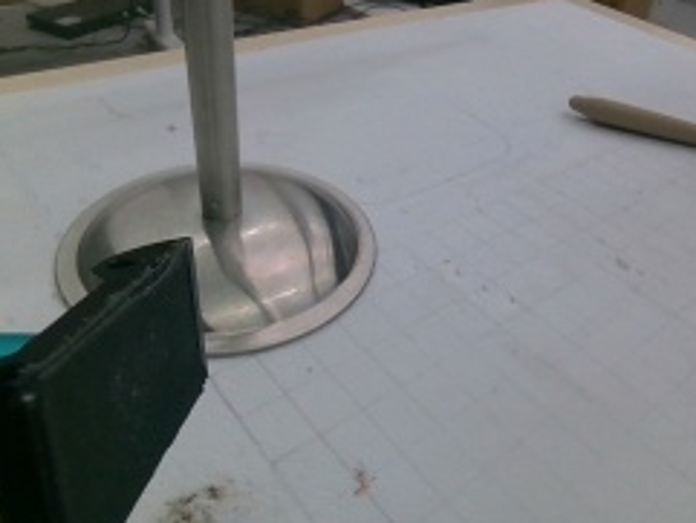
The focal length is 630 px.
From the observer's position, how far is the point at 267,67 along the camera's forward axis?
49.0 centimetres

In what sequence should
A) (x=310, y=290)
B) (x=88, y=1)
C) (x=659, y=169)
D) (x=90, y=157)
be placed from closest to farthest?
(x=310, y=290) → (x=90, y=157) → (x=659, y=169) → (x=88, y=1)

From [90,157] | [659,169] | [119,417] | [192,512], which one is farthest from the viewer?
[659,169]

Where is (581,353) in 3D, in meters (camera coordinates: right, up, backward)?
(0.105, -0.041, -0.273)

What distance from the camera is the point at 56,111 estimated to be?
41.7cm

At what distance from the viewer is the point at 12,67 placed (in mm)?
1830

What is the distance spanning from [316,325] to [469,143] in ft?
0.661

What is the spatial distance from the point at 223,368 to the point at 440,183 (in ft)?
0.594

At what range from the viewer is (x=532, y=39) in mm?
594

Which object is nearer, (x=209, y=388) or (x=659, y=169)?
(x=209, y=388)

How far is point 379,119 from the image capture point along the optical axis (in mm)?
437

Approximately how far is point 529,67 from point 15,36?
1.958m

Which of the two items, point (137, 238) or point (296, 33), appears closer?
point (137, 238)

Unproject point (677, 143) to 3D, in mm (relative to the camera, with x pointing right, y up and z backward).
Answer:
(245, 88, -439)

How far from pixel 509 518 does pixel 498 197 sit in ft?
0.662

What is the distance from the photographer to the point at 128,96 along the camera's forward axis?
0.438 metres

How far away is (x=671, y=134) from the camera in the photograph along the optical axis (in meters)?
0.434

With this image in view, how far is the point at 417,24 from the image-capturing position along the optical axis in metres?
0.596

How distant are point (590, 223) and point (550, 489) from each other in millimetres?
179

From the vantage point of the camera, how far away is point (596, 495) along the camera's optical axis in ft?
0.721

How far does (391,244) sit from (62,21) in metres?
2.057

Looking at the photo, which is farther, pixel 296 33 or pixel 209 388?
pixel 296 33

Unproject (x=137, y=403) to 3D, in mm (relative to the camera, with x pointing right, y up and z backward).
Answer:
(-24, -16, -76)
